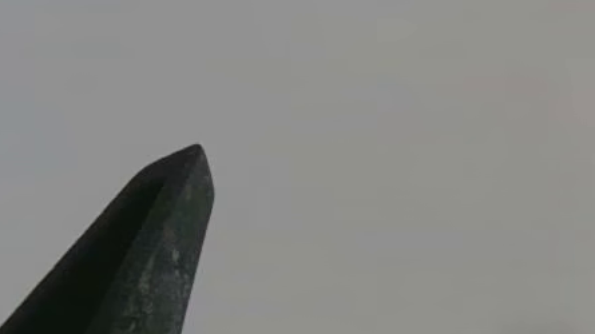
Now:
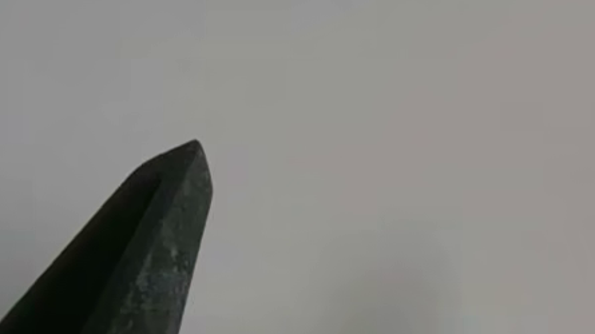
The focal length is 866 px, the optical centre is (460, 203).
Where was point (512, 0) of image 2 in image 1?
out of view
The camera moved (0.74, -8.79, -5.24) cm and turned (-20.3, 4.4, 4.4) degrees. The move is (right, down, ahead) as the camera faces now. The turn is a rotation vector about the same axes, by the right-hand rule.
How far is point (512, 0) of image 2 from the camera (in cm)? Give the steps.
In image 1: out of view, so can't triangulate
Estimated depth ≈ 29.8 cm
